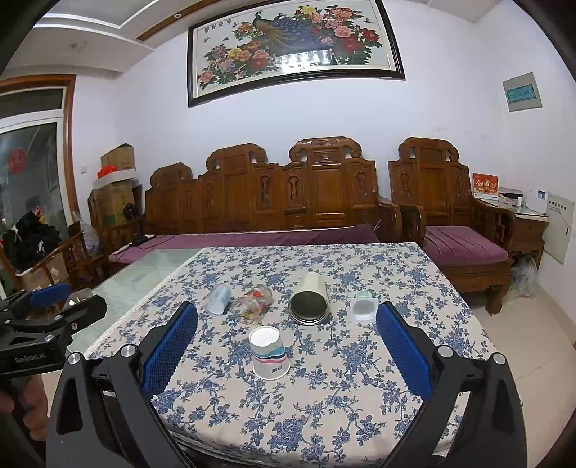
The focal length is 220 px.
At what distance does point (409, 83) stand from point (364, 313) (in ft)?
5.666

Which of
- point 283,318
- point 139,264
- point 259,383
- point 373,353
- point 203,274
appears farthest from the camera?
point 139,264

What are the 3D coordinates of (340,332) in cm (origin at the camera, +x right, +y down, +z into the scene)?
(11.7, 19.4, 44.3)

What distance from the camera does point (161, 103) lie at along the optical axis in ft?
5.236

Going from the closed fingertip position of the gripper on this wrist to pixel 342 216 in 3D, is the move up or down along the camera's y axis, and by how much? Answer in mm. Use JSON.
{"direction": "up", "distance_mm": 222}

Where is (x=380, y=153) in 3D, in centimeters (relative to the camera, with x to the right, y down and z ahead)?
(68.0, -64.8, 142.0)

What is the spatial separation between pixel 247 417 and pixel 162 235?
6.345 ft

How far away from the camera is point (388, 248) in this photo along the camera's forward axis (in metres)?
0.828

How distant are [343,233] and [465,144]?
128.5 cm

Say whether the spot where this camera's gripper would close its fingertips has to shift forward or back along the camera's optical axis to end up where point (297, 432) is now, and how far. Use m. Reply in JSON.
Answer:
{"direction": "forward", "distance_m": 0.107}

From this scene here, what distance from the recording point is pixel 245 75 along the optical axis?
4.585 ft

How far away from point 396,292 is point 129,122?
9.133 ft

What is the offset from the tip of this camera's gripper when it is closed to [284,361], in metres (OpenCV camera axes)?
(-0.006, 0.171, 0.220)

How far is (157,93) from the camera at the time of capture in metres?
1.561

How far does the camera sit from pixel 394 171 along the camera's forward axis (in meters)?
1.397

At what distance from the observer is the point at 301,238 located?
1377mm

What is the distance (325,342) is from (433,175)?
59.26 inches

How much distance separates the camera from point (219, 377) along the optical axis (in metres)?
0.350

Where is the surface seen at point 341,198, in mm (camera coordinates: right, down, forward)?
(383, -307, 1503)

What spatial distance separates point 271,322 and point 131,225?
191.0 centimetres

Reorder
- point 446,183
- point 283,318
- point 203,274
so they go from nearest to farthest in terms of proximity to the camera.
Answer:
1. point 283,318
2. point 203,274
3. point 446,183

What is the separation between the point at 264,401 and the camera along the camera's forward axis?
0.975ft

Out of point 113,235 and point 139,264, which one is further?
point 113,235

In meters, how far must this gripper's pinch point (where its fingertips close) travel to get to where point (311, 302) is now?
0.373

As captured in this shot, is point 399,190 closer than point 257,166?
Yes

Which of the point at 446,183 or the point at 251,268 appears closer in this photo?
the point at 251,268

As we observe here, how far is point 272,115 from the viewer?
149.2cm
